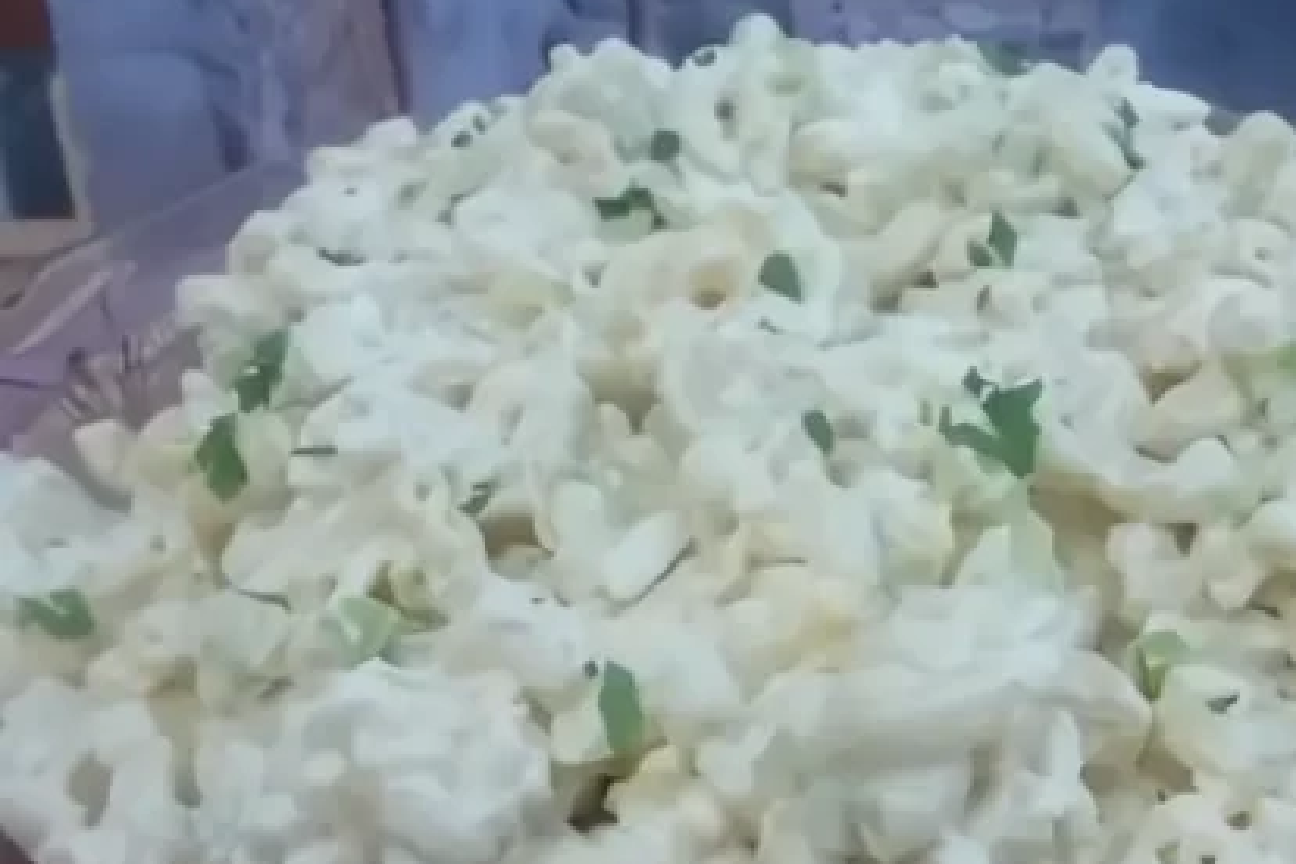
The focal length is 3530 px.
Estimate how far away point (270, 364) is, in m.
0.50
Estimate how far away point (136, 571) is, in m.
0.48
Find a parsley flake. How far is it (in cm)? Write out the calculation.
Pixel: (1003, 424)
Edge pixels: (962, 386), (1037, 461)
Span in pixels = √((1037 - 962)² + (461 - 386)²) = 106 px
Actual span ≈ 1.4 cm
Distance = focal length × actual span / span in pixels = 3530 × 1.4 / 106 = 46.6 cm
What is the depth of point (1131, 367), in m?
0.48
